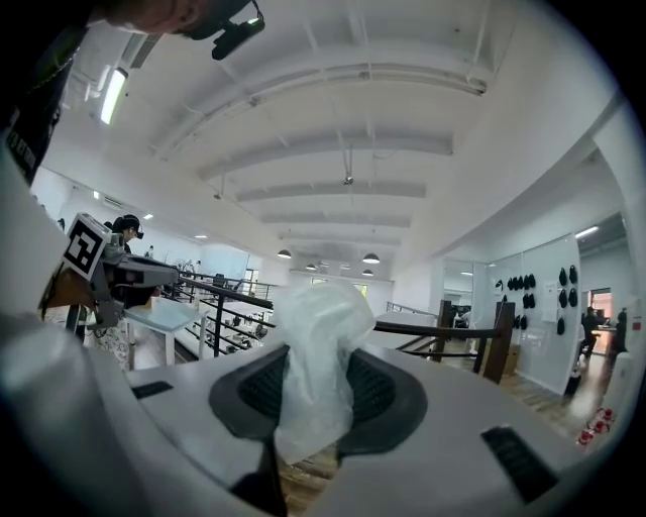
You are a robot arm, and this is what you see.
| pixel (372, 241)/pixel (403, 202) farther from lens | Pixel (372, 241) |
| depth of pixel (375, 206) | 3.99 metres |
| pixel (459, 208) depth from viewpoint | 1.67 metres |
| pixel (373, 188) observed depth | 3.28 metres |
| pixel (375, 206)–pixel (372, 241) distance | 1.98 metres |
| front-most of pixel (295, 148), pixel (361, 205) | Pixel (295, 148) |
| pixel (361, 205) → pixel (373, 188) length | 0.80 metres |
